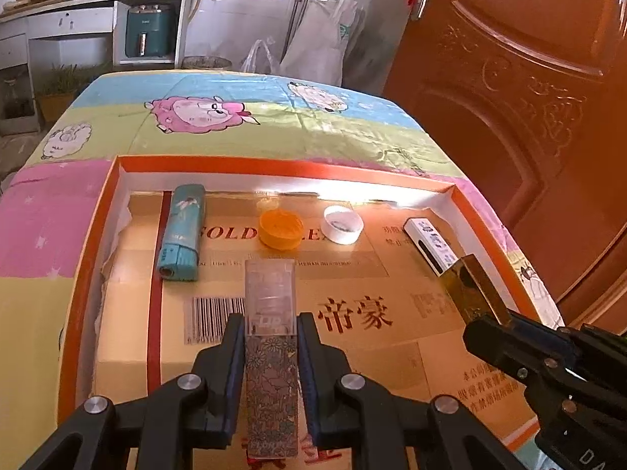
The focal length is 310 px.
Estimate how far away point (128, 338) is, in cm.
13.7
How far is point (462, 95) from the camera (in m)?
0.60
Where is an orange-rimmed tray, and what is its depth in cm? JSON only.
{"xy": [94, 243], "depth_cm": 15.0}
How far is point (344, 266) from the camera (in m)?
0.20
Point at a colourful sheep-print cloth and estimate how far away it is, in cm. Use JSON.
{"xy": [195, 112], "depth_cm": 32.4}
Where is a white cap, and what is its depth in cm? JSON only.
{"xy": [342, 223], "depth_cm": 21.7}
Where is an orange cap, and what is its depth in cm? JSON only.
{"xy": [282, 229], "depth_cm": 19.9}
